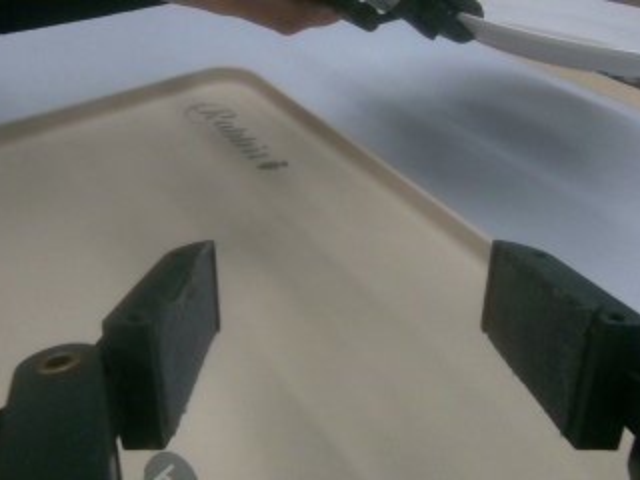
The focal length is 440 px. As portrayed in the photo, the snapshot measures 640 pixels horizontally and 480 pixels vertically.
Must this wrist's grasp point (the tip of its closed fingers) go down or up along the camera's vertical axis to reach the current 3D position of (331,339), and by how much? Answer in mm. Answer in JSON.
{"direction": "down", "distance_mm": 38}

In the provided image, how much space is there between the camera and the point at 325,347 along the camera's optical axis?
0.193 m

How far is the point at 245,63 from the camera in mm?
377

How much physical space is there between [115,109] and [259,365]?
0.755 ft

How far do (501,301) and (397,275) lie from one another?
0.415ft

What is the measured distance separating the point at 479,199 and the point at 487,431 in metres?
0.144

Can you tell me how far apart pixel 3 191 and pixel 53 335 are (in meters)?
0.115

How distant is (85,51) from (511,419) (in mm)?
422

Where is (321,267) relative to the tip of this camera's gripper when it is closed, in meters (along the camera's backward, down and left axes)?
(-0.112, 0.007, 0.006)

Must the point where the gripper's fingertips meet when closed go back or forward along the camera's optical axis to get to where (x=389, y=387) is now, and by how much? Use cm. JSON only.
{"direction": "forward", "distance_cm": 6.9}

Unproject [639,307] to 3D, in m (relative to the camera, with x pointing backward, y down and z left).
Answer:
(-0.220, 0.034, -0.160)

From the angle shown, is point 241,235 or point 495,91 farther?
point 495,91

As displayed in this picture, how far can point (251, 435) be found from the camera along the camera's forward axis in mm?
165

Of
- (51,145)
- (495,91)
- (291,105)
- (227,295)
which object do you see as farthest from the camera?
(495,91)

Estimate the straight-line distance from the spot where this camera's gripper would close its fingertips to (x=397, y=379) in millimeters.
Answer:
93

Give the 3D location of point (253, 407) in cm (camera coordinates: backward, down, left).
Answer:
(-17.2, 6.7, 2.7)

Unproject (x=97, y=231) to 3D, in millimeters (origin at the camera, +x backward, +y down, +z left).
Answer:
(-232, -5, 120)

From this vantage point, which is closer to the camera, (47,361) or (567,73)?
(47,361)

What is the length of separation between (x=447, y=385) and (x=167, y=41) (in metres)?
0.382

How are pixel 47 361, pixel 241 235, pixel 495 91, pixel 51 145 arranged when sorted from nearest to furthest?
pixel 47 361, pixel 241 235, pixel 51 145, pixel 495 91

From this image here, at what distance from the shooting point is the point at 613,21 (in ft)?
1.074

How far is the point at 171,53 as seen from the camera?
0.383 meters

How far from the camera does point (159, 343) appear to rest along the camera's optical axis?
0.065 meters

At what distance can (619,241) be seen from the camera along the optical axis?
0.827 ft

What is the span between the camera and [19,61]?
1.175 ft

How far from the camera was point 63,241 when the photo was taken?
22.6cm

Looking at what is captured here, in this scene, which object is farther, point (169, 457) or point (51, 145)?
point (51, 145)
